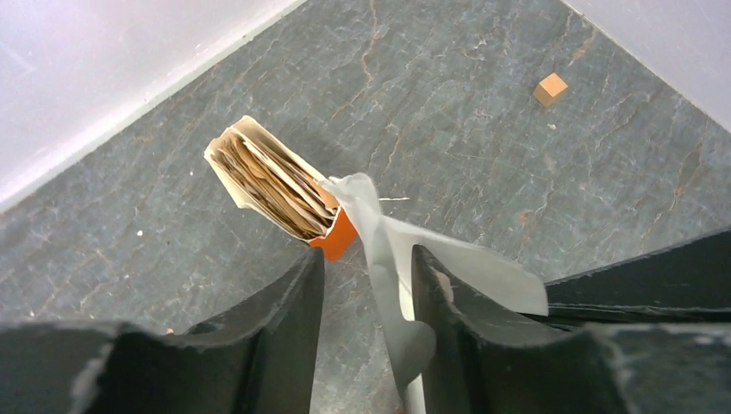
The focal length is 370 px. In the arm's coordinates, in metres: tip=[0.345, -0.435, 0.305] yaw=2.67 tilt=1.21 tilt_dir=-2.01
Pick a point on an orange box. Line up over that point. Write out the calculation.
Orange box: at (552, 86)
Going straight down, the gripper lands at: (392, 306)
Offset right in the picture: about 0.201 m
Offset up in the picture: about 0.252 m
Picture right, in the arm's axes = (cos(yaw), sin(yaw)) = (cos(2.67), sin(2.67)) = (-0.891, 0.454)
Picture up, in the arm's axes = (-sin(yaw), cos(yaw)) = (-0.454, -0.891)
Move = offset right * picture right + offset up * picture up = 0.201 * (-0.891, 0.454) + 0.252 * (-0.454, -0.891) = (-0.293, -0.133) m
Goal = tip + move = (0.345, -0.435) + (-0.293, -0.133) = (0.052, -0.568) m
Distance to move = sqrt((-0.293)^2 + (-0.133)^2) = 0.322 m
Lined up to begin with (within 0.02 m)? 0.322 >= 0.02, so no
